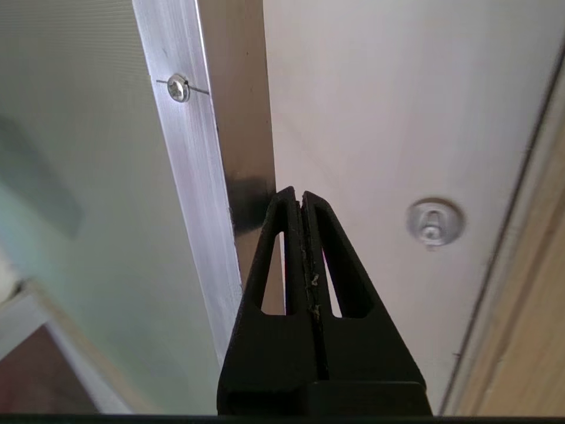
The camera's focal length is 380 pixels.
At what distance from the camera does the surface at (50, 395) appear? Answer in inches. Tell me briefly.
29.0 in.
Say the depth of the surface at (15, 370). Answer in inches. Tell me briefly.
Roughly 25.7 in.
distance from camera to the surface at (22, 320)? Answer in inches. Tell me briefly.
25.3 in, roughly.
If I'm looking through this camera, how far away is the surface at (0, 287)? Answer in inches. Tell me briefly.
I'd estimate 24.7 in.
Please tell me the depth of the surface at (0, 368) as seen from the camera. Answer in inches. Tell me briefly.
The depth is 24.8 in.
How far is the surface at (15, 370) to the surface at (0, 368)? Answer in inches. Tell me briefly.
I get 1.1 in.
